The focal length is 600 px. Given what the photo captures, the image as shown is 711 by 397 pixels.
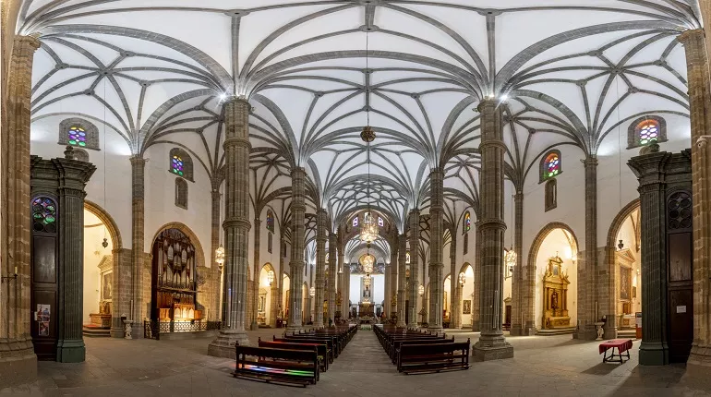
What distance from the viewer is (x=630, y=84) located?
23734 millimetres

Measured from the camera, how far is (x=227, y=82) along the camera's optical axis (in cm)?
2066

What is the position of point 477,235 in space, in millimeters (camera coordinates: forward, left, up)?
(40656, -8339, -2549)

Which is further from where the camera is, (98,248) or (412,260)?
(412,260)

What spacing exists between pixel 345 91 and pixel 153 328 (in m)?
14.0

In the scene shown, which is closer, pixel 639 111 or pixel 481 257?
pixel 481 257

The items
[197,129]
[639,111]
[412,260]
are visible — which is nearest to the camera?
[639,111]

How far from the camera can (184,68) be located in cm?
2170

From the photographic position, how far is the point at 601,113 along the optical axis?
2589 cm

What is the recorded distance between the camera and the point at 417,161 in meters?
37.5

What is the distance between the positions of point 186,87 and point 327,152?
1348cm

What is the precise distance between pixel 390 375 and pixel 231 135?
10282mm

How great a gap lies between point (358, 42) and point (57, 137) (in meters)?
13.9

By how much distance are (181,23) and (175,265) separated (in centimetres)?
1587

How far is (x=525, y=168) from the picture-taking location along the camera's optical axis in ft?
108

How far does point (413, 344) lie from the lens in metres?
14.6

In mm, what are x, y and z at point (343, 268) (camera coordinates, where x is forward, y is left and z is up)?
(68625, 1328, -8020)

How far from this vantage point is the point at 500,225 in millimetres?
19250

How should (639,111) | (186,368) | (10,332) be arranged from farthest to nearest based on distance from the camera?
1. (639,111)
2. (186,368)
3. (10,332)

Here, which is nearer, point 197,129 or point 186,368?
point 186,368

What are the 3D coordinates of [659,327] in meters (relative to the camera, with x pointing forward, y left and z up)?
(14.67, -7.48, -3.17)

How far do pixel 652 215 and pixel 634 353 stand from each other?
5746 mm

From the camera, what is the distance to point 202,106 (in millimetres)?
27625
